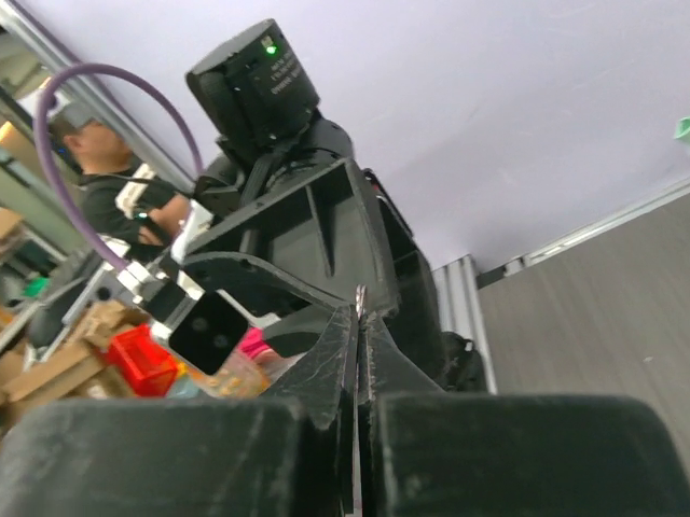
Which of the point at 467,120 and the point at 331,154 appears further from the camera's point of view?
the point at 467,120

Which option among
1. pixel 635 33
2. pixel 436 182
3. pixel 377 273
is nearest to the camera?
pixel 377 273

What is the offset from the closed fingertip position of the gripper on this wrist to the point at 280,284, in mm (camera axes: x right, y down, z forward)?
(-32, -8, 54)

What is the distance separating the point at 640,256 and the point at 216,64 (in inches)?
21.65

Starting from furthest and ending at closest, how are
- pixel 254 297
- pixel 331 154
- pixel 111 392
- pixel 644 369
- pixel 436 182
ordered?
pixel 111 392
pixel 436 182
pixel 644 369
pixel 331 154
pixel 254 297

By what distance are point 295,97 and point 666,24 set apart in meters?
0.547

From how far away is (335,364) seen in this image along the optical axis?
0.316 feet

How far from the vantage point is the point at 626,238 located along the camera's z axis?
0.598 metres

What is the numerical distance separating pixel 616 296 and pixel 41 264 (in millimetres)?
3962

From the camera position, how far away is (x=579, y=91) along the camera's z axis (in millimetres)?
613

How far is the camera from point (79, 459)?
3.3cm

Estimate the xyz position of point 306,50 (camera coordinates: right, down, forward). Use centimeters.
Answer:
(-5.0, -27.6, 62.1)

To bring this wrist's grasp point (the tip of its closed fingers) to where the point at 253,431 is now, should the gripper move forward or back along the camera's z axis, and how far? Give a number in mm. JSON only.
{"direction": "back", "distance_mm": 116}

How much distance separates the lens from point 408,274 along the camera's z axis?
0.740 feet

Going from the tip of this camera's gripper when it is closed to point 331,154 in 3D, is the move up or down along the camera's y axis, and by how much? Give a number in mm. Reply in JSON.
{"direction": "up", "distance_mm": 82}

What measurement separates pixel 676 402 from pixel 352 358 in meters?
0.466

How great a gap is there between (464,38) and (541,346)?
1.324ft

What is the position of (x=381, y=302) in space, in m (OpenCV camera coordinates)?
(0.013, 0.015, 0.160)

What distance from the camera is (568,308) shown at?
58.1cm

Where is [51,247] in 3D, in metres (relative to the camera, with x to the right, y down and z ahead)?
(-2.227, -0.085, 3.627)

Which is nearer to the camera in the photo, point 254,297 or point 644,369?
point 254,297

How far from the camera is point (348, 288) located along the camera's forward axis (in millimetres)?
174

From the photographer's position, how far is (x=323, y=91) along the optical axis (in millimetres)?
651

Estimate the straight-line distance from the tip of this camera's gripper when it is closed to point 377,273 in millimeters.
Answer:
26

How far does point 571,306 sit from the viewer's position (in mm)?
580

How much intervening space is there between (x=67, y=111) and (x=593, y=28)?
70.6 cm
